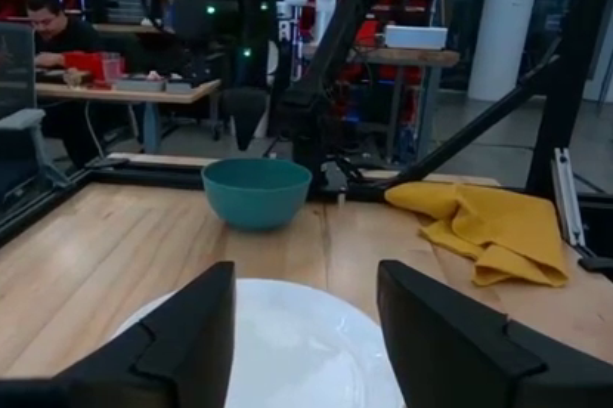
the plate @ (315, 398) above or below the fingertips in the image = below
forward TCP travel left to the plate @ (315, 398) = 8 in
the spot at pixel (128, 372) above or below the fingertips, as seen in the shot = below
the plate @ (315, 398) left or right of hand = right
